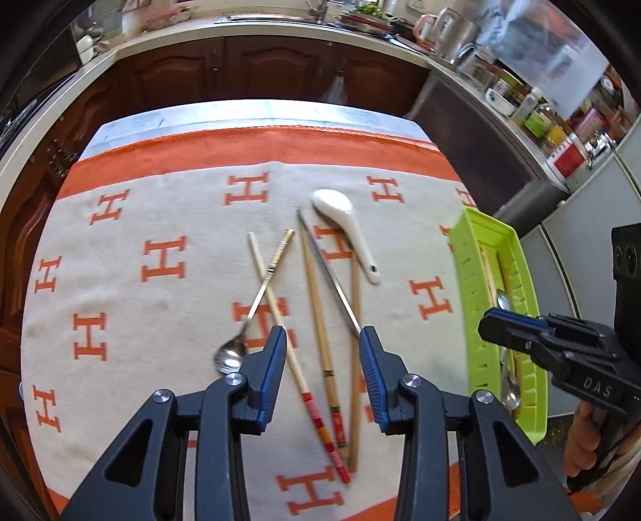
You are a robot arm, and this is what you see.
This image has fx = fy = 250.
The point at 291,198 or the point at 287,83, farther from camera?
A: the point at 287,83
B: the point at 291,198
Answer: A
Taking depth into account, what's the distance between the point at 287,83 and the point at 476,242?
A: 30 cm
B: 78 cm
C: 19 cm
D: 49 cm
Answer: B
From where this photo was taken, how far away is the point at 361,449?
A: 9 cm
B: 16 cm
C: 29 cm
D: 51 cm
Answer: B
